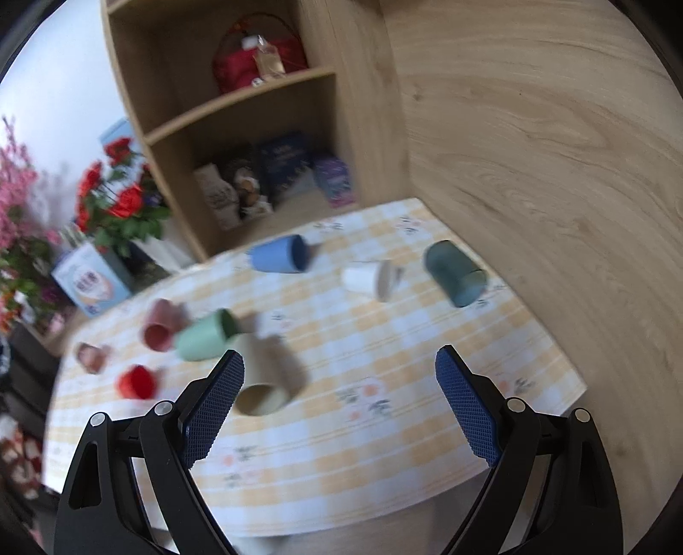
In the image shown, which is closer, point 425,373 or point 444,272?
point 425,373

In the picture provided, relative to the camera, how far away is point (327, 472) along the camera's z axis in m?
0.243

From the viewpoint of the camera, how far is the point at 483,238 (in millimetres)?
403

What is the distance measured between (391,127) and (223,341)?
1.755 feet

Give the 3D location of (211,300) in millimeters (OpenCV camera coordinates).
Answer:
(-262, 34, 508)

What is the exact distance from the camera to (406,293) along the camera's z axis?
411mm

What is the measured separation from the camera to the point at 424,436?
0.823 ft

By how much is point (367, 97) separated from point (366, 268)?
369 mm

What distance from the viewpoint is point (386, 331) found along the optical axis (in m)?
0.368

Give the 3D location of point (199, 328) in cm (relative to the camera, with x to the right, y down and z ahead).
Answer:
(-21.1, 6.8, 36.3)

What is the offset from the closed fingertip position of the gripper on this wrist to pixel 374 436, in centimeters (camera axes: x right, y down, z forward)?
(4.2, 13.9, 13.6)

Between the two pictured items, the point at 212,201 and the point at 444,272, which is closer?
the point at 444,272

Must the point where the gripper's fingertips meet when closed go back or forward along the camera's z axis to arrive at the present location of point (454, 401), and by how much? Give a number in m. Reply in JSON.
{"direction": "back", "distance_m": 0.038}

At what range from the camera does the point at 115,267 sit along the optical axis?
618 mm

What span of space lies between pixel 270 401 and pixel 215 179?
0.627 metres

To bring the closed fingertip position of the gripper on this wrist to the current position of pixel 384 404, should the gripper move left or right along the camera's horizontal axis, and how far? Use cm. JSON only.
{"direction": "right", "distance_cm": 5.6}

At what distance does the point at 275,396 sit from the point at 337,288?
212mm

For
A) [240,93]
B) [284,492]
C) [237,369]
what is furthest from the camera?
[240,93]

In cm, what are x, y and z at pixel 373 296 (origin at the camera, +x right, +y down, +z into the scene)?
(5.6, 1.9, 40.1)

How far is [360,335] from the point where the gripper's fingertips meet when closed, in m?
0.250

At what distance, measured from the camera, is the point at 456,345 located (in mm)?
325

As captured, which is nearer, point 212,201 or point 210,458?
point 210,458

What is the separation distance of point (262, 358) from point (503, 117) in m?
0.443

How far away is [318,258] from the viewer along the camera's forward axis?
0.525 m

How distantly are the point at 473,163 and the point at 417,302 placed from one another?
243 mm

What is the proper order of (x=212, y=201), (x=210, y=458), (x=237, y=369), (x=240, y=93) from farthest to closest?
(x=212, y=201) > (x=240, y=93) > (x=210, y=458) > (x=237, y=369)

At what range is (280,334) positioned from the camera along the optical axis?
1.330 feet
